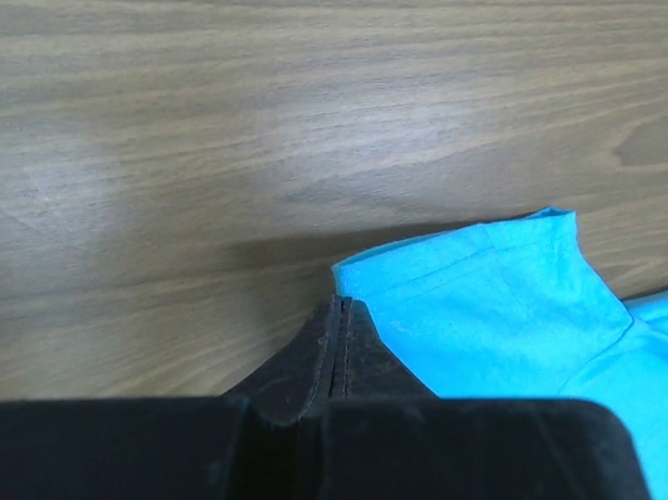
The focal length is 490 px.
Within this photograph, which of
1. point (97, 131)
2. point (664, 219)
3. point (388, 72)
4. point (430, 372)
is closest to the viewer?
point (97, 131)

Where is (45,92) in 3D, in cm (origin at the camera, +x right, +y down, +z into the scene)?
(-9.8, -5.4, 17.3)

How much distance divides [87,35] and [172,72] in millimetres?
29

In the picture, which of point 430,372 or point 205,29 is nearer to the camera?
point 205,29

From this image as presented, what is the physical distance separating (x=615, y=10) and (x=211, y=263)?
9.60 inches

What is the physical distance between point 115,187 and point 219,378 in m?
0.09

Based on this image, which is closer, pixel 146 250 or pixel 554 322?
pixel 146 250

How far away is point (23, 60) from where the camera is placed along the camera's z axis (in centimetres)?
17.0

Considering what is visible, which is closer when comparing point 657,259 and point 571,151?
point 571,151

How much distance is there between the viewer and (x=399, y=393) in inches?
3.01

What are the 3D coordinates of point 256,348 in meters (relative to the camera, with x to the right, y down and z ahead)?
(-0.033, 0.043, 0.214)

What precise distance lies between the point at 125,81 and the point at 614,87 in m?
0.24

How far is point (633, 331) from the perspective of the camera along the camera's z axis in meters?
0.28

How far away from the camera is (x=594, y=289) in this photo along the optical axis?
0.26 m

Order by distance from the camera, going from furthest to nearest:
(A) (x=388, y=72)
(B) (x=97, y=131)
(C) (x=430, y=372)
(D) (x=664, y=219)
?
(D) (x=664, y=219) → (C) (x=430, y=372) → (A) (x=388, y=72) → (B) (x=97, y=131)

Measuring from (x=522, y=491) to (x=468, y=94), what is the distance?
0.23m

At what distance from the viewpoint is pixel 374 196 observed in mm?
221

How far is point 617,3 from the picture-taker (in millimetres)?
251

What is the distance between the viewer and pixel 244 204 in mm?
202

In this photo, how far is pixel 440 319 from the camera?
0.766 ft

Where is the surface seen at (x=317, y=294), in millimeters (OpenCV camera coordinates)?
(-7, 20, 220)

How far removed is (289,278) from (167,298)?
0.163ft

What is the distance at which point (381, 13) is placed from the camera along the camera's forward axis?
208mm
